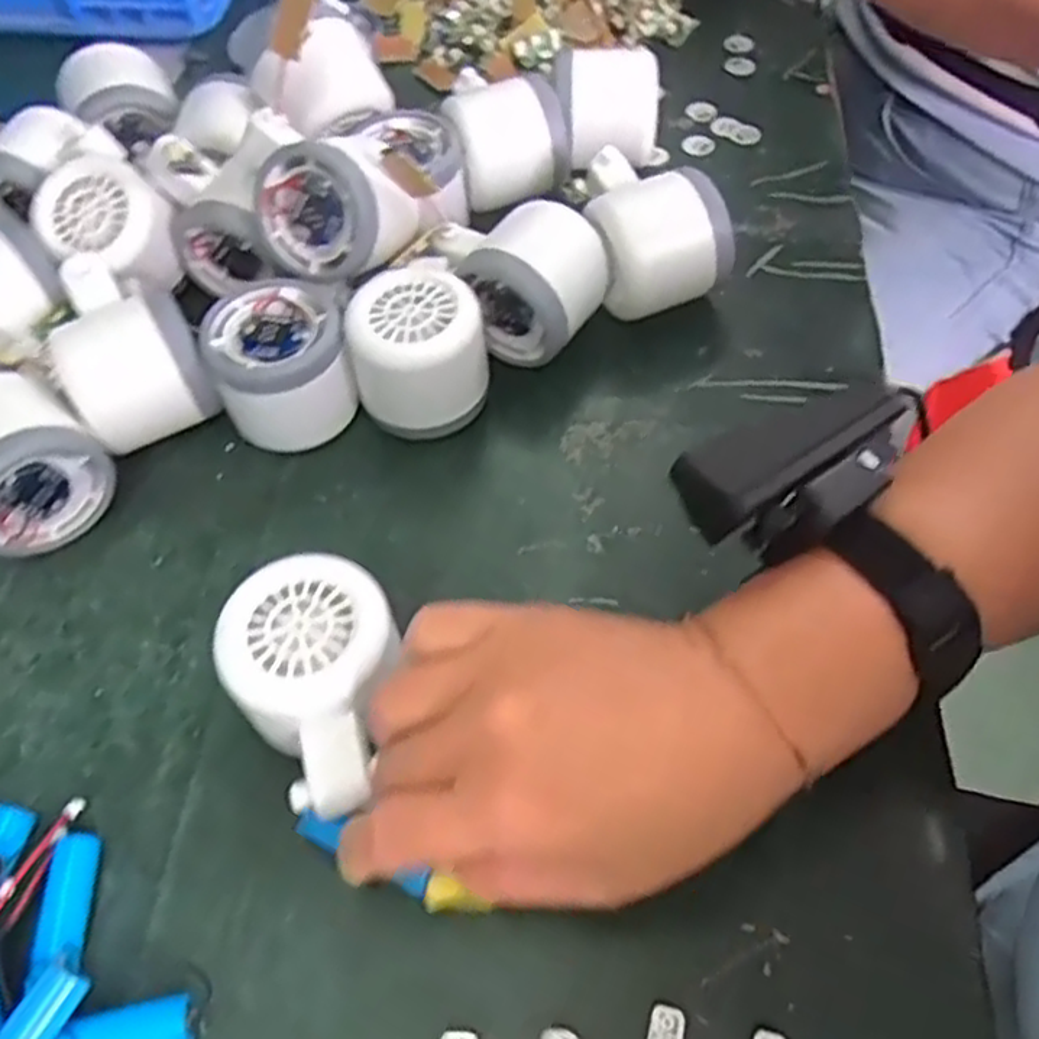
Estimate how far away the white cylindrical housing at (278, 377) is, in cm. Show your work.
Edge pixels: (278, 279), (278, 453)
True size: about 7.6 cm
Size in the image = 453 - 279 = 174 px
Focal length: about 890 px
Depth = focal length * true size / size in the image = 890 * 7.6 / 174 = 38.9 cm
